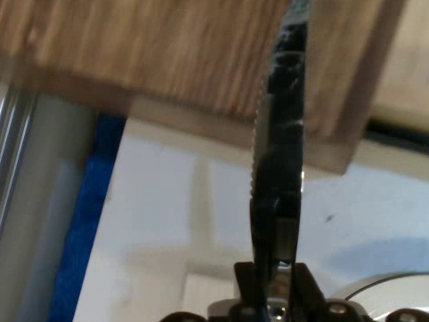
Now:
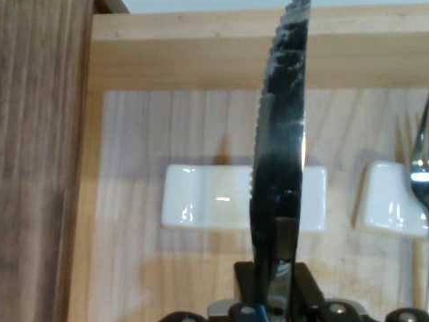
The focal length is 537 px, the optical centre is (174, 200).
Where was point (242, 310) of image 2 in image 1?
on the gripper
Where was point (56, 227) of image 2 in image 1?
out of view
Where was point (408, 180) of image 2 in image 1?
out of view
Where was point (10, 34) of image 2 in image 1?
out of view
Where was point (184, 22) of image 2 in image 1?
out of view
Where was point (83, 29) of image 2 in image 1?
out of view
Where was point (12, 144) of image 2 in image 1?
out of view
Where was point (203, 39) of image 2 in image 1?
out of view
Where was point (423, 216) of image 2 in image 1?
out of view
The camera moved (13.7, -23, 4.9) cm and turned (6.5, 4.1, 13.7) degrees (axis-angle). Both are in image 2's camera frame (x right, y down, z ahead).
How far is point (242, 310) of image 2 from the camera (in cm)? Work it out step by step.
Match in image 1: it moves with the camera, so can't triangulate
Estimated depth ~ 13.5 cm
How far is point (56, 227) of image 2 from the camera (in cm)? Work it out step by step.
Match in image 1: out of view, so can't triangulate
Estimated depth ~ 27.0 cm
